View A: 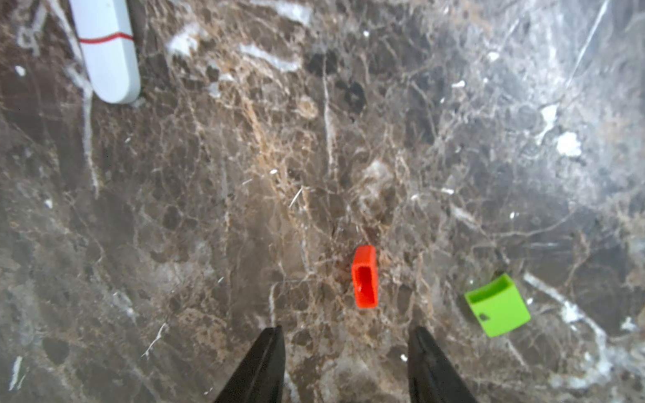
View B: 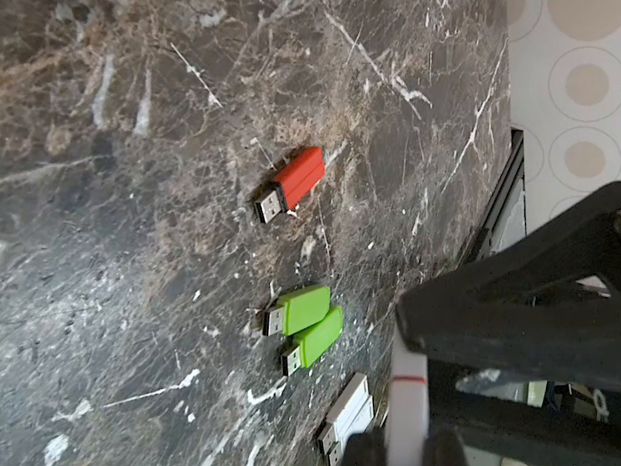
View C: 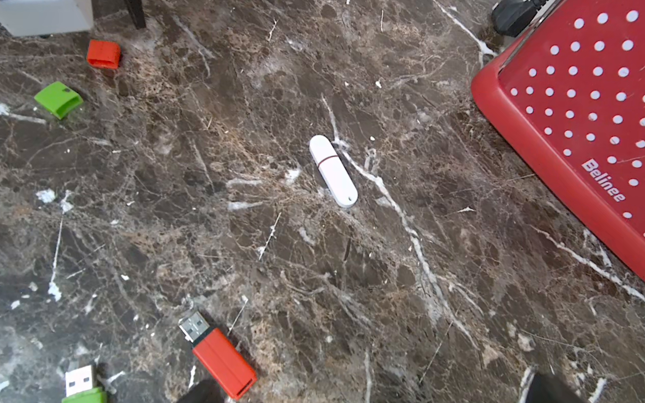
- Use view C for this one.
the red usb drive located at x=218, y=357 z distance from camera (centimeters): 21.4
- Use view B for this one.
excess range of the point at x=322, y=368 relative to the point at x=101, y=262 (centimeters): 13.5
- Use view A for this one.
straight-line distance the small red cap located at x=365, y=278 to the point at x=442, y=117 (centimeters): 6.6
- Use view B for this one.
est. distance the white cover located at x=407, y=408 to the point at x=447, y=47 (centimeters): 40.1
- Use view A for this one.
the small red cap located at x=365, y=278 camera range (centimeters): 11.7
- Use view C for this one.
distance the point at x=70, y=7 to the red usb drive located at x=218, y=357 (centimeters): 17.4
